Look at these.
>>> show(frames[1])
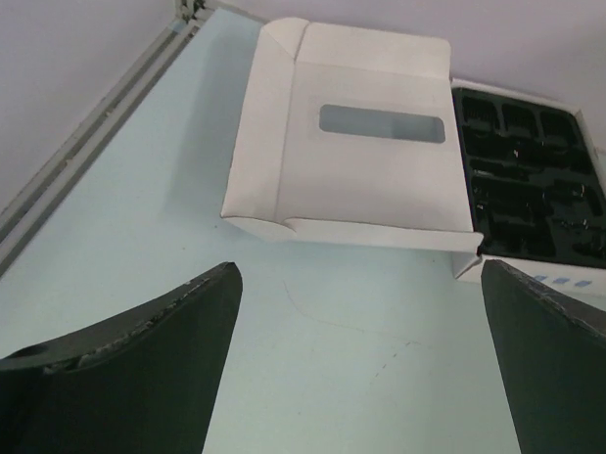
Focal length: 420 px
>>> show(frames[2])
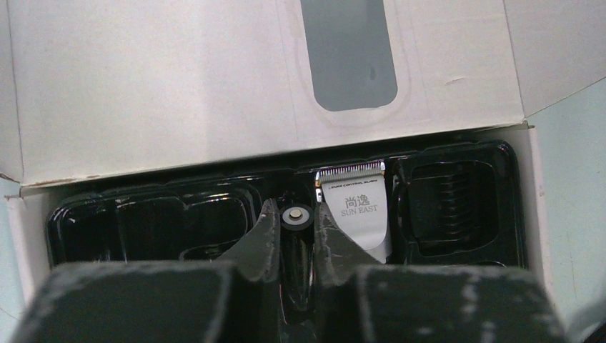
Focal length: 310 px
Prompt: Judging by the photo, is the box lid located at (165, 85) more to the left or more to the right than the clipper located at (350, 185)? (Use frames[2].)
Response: left

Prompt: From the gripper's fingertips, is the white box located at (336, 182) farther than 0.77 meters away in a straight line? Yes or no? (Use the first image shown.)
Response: no

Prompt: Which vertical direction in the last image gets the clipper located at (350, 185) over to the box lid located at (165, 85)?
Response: up

